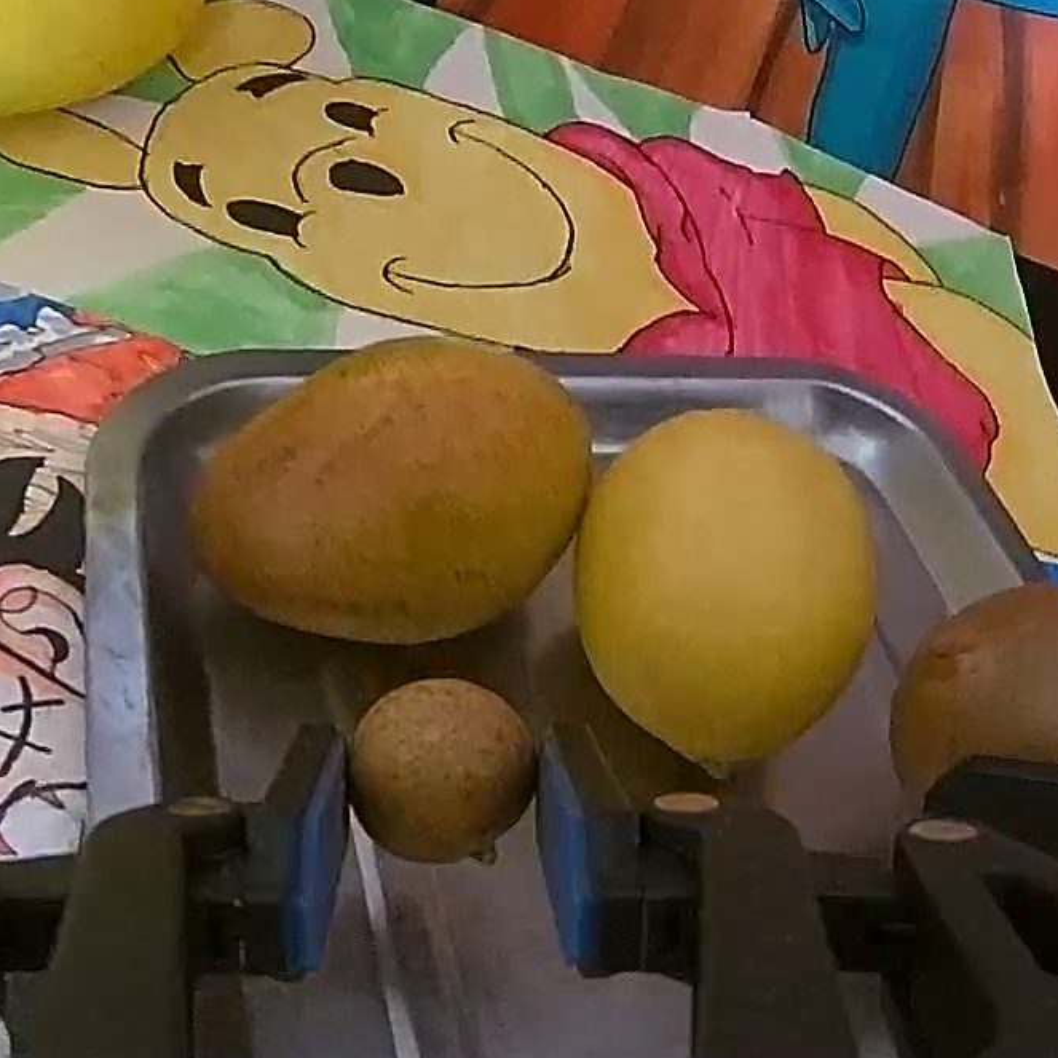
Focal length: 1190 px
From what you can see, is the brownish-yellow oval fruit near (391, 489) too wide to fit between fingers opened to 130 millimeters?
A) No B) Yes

A

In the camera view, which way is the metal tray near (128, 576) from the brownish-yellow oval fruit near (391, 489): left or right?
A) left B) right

A

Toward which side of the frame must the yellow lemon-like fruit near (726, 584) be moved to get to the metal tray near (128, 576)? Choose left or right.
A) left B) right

A

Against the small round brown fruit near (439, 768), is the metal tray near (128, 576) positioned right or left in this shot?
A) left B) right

A

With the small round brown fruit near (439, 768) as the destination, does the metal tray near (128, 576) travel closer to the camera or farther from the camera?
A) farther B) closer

B

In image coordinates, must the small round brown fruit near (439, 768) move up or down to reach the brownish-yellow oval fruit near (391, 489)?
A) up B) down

A

